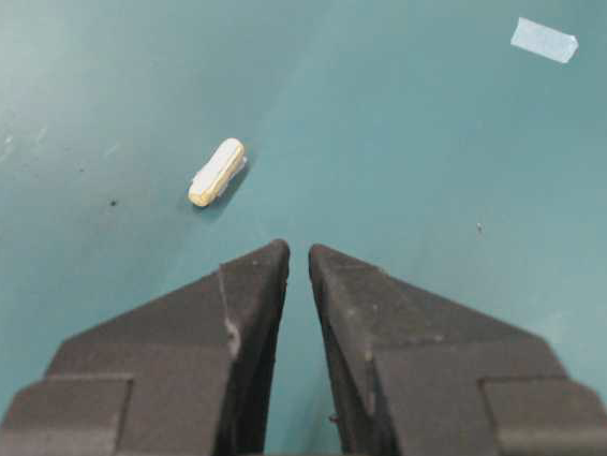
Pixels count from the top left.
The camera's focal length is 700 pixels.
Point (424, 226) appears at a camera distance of twenty-two centimetres.
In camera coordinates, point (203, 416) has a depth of eight centimetres.
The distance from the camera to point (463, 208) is twenty-three centimetres.
